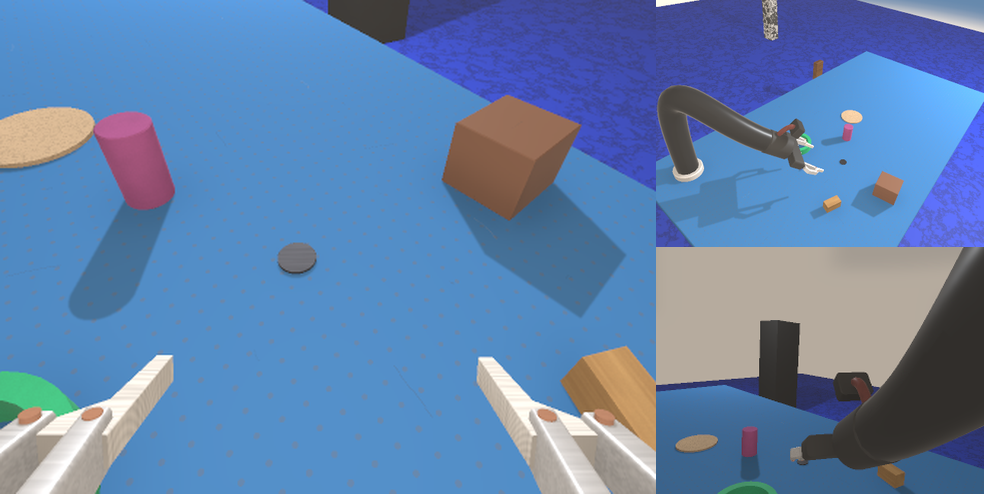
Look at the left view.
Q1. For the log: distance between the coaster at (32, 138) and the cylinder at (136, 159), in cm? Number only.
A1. 16.1

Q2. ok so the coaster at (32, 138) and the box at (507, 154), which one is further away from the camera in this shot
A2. coaster

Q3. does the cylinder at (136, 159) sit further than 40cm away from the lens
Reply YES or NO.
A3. NO

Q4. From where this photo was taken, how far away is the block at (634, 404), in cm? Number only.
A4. 17.0

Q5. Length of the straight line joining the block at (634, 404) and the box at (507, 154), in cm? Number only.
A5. 15.7

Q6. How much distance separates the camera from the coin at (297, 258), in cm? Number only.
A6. 26.0

